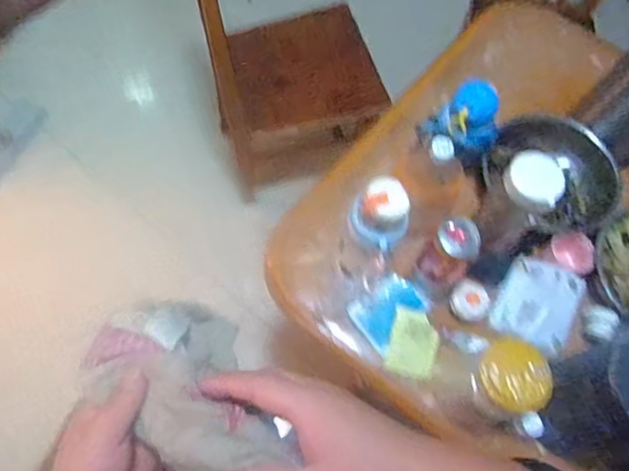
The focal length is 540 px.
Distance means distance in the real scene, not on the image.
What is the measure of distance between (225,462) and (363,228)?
15.14 inches

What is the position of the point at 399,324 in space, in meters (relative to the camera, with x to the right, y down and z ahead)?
(0.122, 0.129, 0.797)

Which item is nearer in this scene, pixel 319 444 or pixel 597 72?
pixel 319 444

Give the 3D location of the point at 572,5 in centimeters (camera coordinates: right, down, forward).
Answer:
(78.1, -70.0, 166.4)

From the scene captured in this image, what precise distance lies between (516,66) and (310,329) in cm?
63.7

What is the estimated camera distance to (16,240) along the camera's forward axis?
1811 mm

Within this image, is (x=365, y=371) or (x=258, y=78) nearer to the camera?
(x=365, y=371)

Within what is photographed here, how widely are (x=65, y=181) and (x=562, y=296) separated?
1.646m

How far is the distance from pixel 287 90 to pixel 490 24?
23.07 inches

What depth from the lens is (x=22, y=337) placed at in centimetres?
186.9

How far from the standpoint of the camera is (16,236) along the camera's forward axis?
1.817 m

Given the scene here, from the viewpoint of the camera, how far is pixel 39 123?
5.787ft

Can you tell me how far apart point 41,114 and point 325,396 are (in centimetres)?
174.7

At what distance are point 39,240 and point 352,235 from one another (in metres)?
1.538

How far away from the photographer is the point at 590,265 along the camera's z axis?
0.866 metres

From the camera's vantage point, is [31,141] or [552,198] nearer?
[552,198]

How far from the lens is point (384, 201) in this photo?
63.2 centimetres

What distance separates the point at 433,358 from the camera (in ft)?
2.604

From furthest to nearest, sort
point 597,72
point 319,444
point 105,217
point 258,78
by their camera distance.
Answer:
1. point 105,217
2. point 258,78
3. point 597,72
4. point 319,444

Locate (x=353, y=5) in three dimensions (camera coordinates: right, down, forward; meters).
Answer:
(0.194, -1.176, 2.739)

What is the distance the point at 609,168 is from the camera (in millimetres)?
906

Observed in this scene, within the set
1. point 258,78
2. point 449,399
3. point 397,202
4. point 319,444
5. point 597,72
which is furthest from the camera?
point 258,78

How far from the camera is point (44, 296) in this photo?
1878 millimetres
